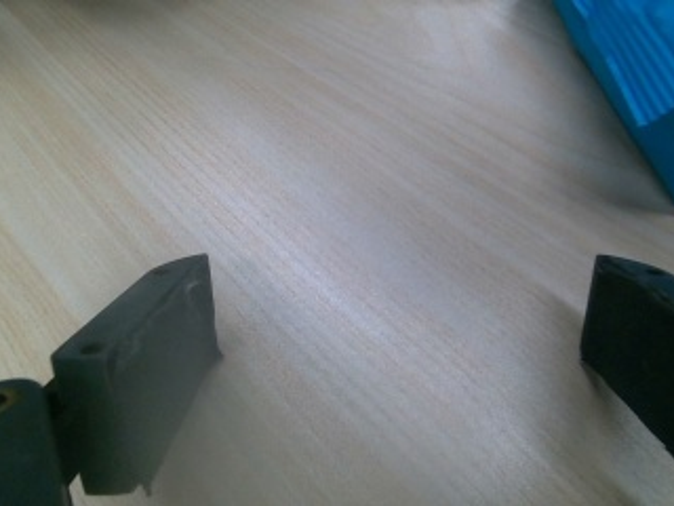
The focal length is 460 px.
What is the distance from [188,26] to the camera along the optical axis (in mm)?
159

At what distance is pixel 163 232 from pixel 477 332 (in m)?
0.08

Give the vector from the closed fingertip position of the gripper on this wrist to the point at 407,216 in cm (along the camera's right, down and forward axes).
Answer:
(0.4, -1.6, 0.6)

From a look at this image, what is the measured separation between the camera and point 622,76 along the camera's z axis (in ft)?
0.33

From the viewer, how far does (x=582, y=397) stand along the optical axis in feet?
0.31

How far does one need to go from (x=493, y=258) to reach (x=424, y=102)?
55mm

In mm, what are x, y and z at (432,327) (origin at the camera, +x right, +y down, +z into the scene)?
(22, 17, 103)

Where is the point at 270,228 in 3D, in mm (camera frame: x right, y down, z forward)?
(-17, -6, 118)

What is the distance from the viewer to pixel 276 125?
135 mm

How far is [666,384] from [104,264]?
0.394ft

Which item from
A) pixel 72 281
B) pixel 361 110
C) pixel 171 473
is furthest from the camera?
pixel 361 110

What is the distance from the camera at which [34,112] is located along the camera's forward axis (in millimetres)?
143

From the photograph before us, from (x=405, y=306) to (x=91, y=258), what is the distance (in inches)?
3.11

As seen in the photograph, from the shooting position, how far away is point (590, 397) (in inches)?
3.69

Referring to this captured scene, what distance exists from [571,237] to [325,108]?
3.07 inches

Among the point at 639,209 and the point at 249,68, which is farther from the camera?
the point at 249,68

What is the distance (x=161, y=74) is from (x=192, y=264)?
0.301 ft

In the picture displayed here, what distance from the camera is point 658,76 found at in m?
0.09

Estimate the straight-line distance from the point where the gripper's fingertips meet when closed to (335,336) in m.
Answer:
0.02

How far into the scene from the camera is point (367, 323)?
0.10m

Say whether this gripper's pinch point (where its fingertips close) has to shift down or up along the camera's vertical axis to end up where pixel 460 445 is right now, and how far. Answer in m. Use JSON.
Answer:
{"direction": "down", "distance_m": 0.033}

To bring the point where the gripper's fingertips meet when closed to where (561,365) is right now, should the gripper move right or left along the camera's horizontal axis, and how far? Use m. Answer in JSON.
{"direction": "right", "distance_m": 0.035}

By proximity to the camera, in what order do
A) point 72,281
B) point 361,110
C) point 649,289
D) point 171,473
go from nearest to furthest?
point 649,289, point 171,473, point 72,281, point 361,110

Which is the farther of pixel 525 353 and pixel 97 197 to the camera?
pixel 97 197

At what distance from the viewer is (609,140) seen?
0.13 meters

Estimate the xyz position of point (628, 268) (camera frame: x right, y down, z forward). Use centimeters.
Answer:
(5.1, 0.3, 7.7)

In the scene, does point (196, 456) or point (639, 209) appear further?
point (639, 209)
